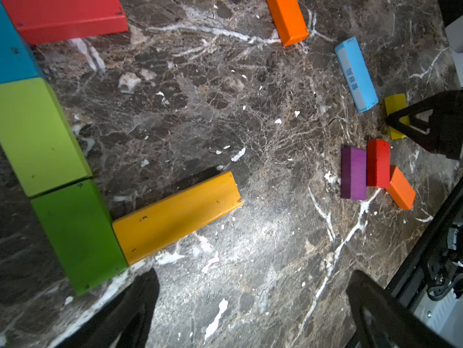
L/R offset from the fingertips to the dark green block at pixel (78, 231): Left by 10.4 cm.
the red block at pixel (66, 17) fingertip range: 18.3 cm.
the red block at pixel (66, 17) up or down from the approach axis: Up.
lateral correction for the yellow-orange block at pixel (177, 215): Left.
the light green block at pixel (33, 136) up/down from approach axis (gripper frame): Up by 5.3 cm.
